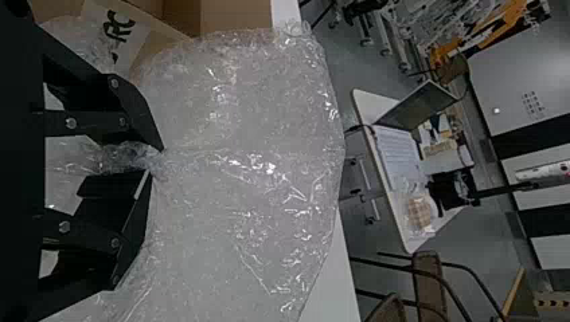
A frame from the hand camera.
Between point <461, 222> and point <519, 218>, which is at greater depth? Answer: point <519, 218>
Between point <524, 167> and point <395, 27>, which is at greater depth? Answer: point <524, 167>
Between point <421, 286> and point <520, 239>, which is at greater depth? Answer: point <520, 239>
What's the depth to point <527, 62>? (Unit: meters) Leave out the unit. Answer: 8.32
What's the length of the vector from point <527, 62> to point <524, 167>? (Unit: meters) Leave out the unit. Answer: 3.02
